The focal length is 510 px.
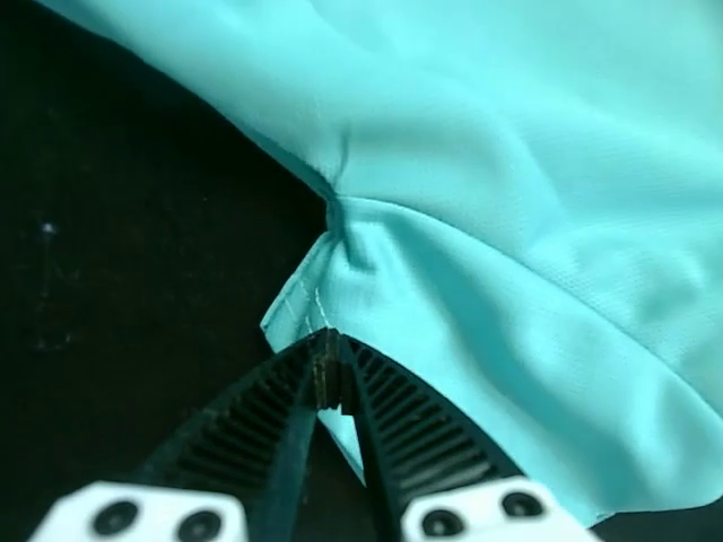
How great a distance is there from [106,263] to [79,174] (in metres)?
0.03

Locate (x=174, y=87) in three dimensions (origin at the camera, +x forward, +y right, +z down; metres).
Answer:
(0.141, -0.055, -0.051)

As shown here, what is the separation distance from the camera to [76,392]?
0.14 meters

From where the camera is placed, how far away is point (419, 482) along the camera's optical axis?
84 millimetres

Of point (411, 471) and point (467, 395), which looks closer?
point (411, 471)

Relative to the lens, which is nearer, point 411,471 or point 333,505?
point 411,471

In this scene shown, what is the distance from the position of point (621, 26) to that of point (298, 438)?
14.9 centimetres

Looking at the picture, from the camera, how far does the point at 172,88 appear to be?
141mm

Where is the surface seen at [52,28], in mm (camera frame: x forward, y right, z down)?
(135, -86, -65)

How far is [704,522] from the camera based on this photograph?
0.17m

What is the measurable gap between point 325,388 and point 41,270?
0.283ft

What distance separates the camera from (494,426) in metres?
0.15

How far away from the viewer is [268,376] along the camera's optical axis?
0.11 meters

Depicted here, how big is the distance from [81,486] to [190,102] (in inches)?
4.41

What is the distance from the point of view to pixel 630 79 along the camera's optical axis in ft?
0.50

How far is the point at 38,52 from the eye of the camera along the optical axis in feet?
0.44

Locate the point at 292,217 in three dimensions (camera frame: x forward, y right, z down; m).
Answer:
(0.146, -0.024, -0.016)

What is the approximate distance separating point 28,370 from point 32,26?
3.65 inches

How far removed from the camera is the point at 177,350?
0.14 m

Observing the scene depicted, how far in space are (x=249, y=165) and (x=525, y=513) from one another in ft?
0.36
